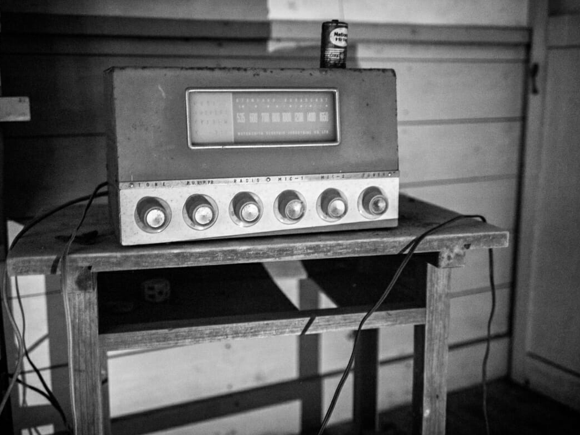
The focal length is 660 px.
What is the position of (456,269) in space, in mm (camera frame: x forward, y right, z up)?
(2091, 524, -164)

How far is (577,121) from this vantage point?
1941 millimetres

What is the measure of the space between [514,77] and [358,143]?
1099mm

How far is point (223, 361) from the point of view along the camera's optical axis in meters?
1.81

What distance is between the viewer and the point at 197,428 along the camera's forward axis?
1.81 meters

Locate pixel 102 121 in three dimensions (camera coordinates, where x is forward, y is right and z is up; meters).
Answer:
(1.59, -0.45, 0.23)

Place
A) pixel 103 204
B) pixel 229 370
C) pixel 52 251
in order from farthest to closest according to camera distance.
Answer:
pixel 229 370 > pixel 103 204 > pixel 52 251

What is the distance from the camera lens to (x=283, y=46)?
5.67ft

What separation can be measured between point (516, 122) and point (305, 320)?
4.07 ft

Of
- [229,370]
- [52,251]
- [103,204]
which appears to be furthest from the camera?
[229,370]

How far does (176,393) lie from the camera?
69.8 inches

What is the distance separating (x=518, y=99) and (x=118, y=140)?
145 centimetres

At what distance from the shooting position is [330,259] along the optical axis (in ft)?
5.50

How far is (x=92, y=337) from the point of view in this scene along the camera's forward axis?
1070 millimetres

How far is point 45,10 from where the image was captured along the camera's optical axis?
58.5 inches

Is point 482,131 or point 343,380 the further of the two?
point 482,131

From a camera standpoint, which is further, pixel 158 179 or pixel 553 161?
pixel 553 161

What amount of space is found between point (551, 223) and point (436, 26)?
0.70 meters

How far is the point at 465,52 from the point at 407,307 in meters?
1.03

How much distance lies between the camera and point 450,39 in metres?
1.91

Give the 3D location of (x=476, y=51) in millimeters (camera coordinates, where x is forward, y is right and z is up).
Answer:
(1987, 556, 496)

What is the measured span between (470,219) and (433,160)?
28.4 inches

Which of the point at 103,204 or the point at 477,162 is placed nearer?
the point at 103,204
